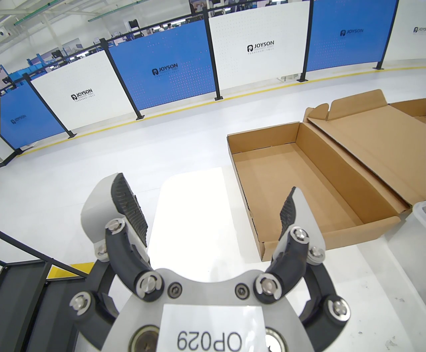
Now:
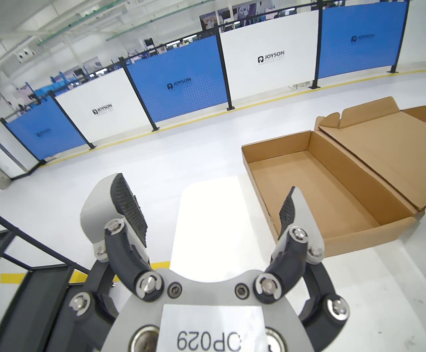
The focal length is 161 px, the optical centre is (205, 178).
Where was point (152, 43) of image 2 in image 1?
[137, 25]
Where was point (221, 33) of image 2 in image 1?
[210, 18]
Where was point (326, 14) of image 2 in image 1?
[317, 6]
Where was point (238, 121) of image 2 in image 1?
[226, 112]
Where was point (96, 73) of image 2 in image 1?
[76, 55]
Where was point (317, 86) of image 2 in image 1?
[304, 79]
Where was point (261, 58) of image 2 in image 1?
[250, 46]
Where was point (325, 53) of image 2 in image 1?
[315, 46]
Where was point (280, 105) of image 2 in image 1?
[269, 96]
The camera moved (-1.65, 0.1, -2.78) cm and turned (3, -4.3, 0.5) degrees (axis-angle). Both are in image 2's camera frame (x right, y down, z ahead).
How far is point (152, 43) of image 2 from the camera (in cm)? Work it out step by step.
Same point in image 1: (137, 25)
Lens distortion: too large to triangulate
Estimated depth ≈ 293.7 cm
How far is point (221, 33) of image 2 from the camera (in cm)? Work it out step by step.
Same point in image 1: (210, 18)
Lens distortion: too large to triangulate
Estimated depth ≈ 200.1 cm
